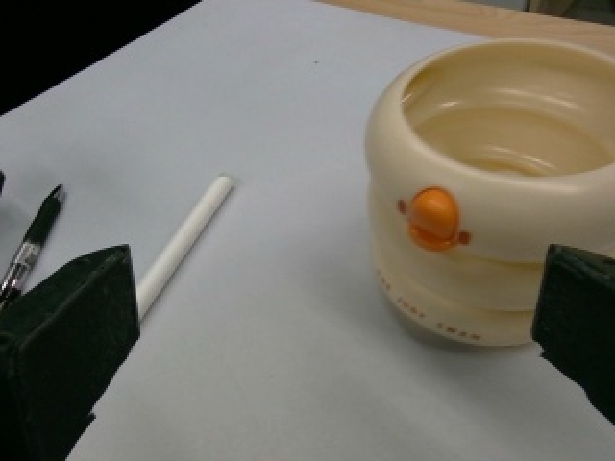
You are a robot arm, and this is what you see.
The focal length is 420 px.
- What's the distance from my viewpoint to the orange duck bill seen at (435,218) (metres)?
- 0.130 m
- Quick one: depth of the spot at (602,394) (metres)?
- 0.077 m
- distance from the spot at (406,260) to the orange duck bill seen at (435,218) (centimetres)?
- 4.1 cm
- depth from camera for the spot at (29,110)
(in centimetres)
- 39.4 cm
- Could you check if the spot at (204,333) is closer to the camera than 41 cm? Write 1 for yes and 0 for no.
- 1
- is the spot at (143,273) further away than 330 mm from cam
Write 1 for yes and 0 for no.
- 0
